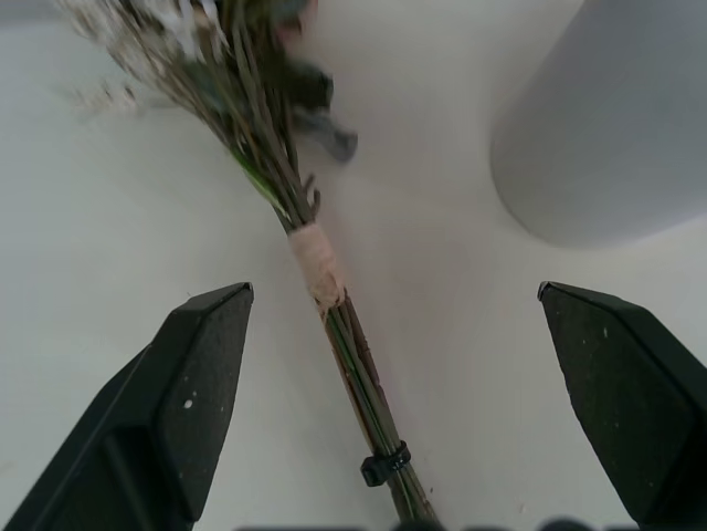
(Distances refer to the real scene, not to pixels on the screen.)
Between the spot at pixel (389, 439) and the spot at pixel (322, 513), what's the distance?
Roughly 4.0 cm.
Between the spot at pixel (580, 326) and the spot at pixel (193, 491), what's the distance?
Roughly 7.6 cm.
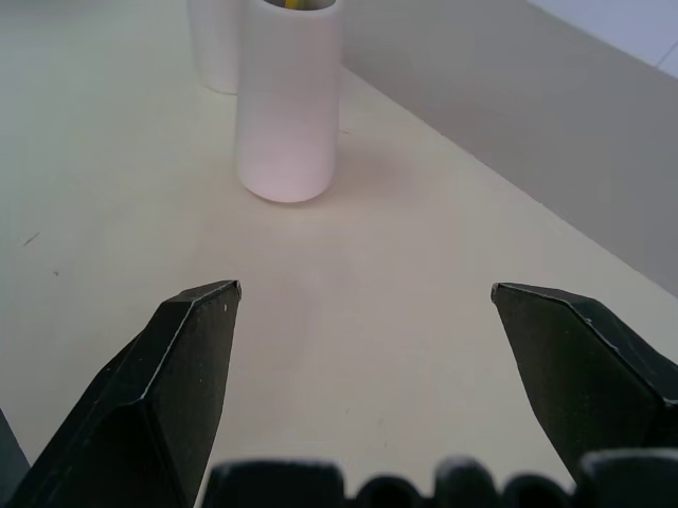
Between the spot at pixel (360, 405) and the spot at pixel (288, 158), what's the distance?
Roughly 16.8 cm.
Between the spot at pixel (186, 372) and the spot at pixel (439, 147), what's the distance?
Roughly 39.7 cm.
